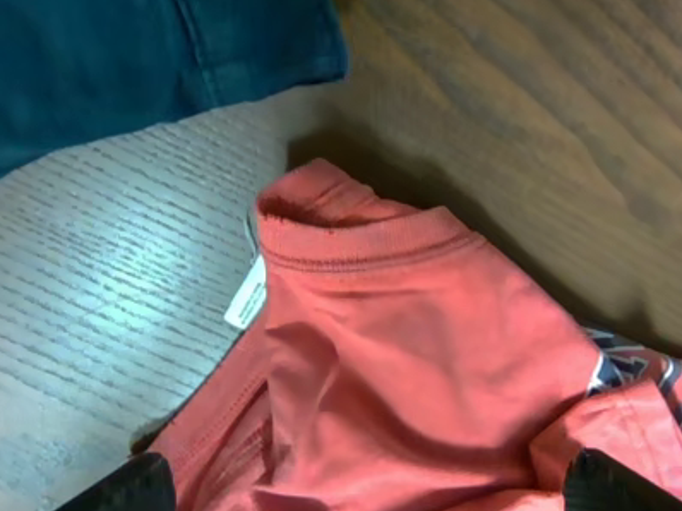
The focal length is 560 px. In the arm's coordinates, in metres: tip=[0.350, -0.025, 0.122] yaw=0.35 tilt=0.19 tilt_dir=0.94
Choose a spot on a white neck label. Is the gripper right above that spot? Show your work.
White neck label: pixel (244, 294)
Going straight down, the gripper lands at: (322, 274)
Error right in the picture ≈ -0.029 m
Error up in the picture ≈ -0.015 m
Picture right, in the arm's axes = (cos(yaw), sin(yaw)) = (cos(0.35), sin(0.35)) = (0.939, 0.343)
Picture up, in the arm's axes = (-sin(yaw), cos(yaw)) = (-0.343, 0.939)
Move = error right * picture right + error up * picture up = -0.029 * (0.939, 0.343) + (-0.015) * (-0.343, 0.939) = (-0.022, -0.024) m
Goal = tip + move = (0.350, -0.025) + (-0.022, -0.024) = (0.328, -0.049) m
Distance to move = sqrt((-0.022)^2 + (-0.024)^2) = 0.033 m
Lined up (within 0.02 m)? 0.033 >= 0.02, so no
